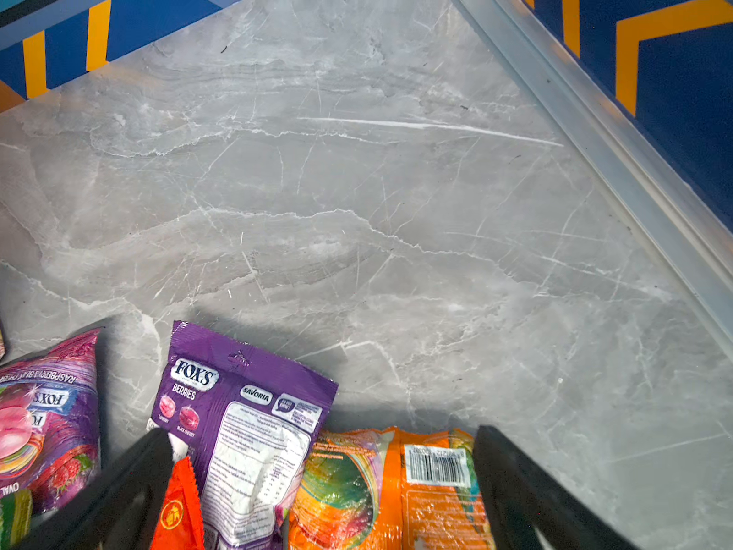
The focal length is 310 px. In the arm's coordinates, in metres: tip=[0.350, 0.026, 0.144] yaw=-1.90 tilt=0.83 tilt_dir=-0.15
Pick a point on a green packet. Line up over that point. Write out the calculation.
Green packet: at (2, 530)
Going straight down, the gripper lands at: (353, 409)
Gap right in the image ≈ -0.201 m
Gap up in the image ≈ -0.058 m
Image right, in the arm's axes = (cos(yaw), sin(yaw)) = (cos(-1.90), sin(-1.90)) = (-0.323, -0.946)
Image up, in the arm's axes = (-sin(yaw), cos(yaw)) = (0.946, -0.323)
Move = gap right × image right + gap up × image up = -0.201 × (-0.323, -0.946) + (-0.058) × (0.946, -0.323) = (0.010, 0.209) m
New position = tip + move = (0.350, 0.026) + (0.010, 0.209) = (0.360, 0.235) m
Distance to move = √(0.010² + 0.209²) = 0.209 m
Lined up to begin with (within 0.02 m)? 0.209 ≥ 0.02, so no
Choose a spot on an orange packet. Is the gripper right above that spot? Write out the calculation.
Orange packet: at (177, 531)
Going straight down, the gripper lands at: (353, 409)
Gap right in the image ≈ -0.095 m
Gap up in the image ≈ -0.056 m
Image right, in the arm's axes = (cos(yaw), sin(yaw)) = (cos(-1.90), sin(-1.90)) = (-0.323, -0.946)
Image up, in the arm's axes = (-sin(yaw), cos(yaw)) = (0.946, -0.323)
Move = gap right × image right + gap up × image up = -0.095 × (-0.323, -0.946) + (-0.056) × (0.946, -0.323) = (-0.022, 0.108) m
New position = tip + move = (0.350, 0.026) + (-0.022, 0.108) = (0.328, 0.134) m
Distance to move = √((-0.022)² + 0.108²) = 0.110 m
Lined up (within 0.02 m)? 0.110 ≥ 0.02, so no
